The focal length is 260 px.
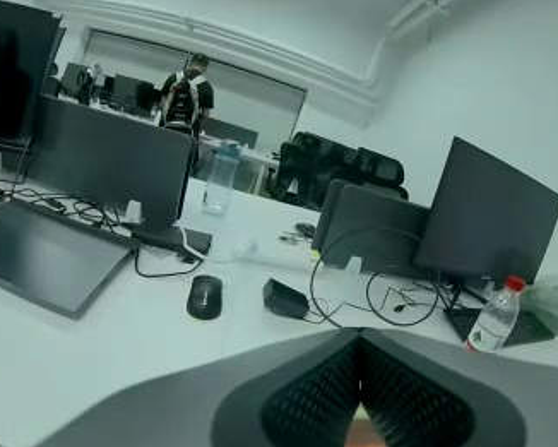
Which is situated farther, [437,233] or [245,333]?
[437,233]

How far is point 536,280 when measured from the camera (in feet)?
2.180

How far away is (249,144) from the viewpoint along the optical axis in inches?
133.06

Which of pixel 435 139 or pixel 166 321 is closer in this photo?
pixel 166 321

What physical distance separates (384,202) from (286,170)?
2217 millimetres

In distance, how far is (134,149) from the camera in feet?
2.036

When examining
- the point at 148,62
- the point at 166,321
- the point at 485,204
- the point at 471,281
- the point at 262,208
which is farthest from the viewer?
the point at 148,62

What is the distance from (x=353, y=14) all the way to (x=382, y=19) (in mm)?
400

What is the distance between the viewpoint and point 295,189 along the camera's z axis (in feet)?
9.254

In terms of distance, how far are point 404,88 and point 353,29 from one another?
41.15 inches

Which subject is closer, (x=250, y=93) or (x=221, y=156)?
(x=221, y=156)

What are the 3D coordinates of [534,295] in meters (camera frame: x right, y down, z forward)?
(0.833, 0.275, 0.583)

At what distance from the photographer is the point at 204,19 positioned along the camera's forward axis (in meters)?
2.513

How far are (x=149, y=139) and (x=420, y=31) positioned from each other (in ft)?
11.208

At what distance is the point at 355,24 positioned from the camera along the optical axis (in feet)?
8.636

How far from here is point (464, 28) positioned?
62.13 inches

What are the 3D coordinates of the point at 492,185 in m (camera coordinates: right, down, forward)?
(0.565, -0.096, 0.531)

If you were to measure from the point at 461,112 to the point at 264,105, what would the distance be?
2.598 m

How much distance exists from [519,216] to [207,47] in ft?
12.348

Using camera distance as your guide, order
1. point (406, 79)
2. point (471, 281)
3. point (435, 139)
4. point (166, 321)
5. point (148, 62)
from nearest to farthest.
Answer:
point (166, 321) < point (471, 281) < point (435, 139) < point (406, 79) < point (148, 62)

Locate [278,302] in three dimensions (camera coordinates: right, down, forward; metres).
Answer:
(-0.005, 0.144, 0.475)

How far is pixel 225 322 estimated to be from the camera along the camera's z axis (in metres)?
0.446

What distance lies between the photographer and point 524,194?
1.781ft
